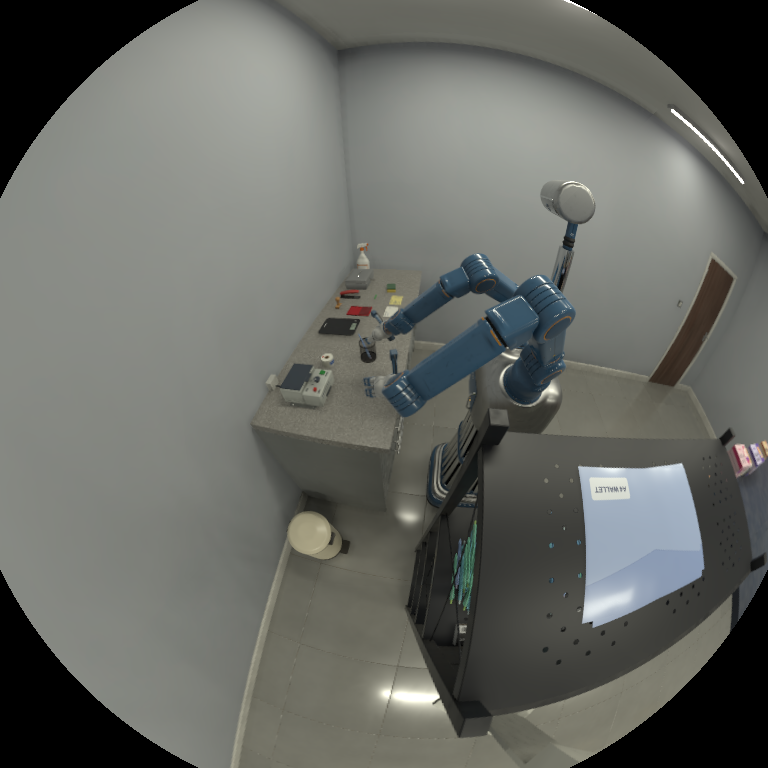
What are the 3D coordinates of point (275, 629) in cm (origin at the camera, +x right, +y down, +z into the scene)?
(-68.0, 153.8, 97.8)

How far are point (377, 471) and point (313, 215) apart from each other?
146.2 centimetres

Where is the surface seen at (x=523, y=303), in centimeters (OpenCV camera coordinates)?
(23.1, -13.3, 36.8)

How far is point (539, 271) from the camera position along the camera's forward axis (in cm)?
183.8

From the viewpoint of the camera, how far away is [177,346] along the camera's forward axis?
0.60 m

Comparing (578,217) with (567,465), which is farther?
(578,217)

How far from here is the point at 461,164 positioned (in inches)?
53.76

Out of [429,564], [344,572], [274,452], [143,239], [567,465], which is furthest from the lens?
[344,572]

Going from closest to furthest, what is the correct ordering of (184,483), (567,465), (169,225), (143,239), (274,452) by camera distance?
(567,465) → (143,239) → (169,225) → (184,483) → (274,452)

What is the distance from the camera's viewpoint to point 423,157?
138.2 cm

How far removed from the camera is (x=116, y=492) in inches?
14.33

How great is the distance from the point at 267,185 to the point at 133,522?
1.34 m

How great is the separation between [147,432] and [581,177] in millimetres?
2906

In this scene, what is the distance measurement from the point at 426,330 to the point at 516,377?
1906mm

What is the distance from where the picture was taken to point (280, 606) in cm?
110.0

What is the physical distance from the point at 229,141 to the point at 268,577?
210.5 cm

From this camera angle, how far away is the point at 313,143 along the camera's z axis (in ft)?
3.31

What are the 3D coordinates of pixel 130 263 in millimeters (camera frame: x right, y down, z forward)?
(-638, -303, 367)

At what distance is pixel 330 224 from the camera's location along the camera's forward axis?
60.18 inches

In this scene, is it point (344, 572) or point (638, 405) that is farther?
point (638, 405)

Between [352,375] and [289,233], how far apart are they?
80.2cm

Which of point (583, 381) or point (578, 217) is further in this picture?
point (583, 381)

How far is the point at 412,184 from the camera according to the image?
156.5cm
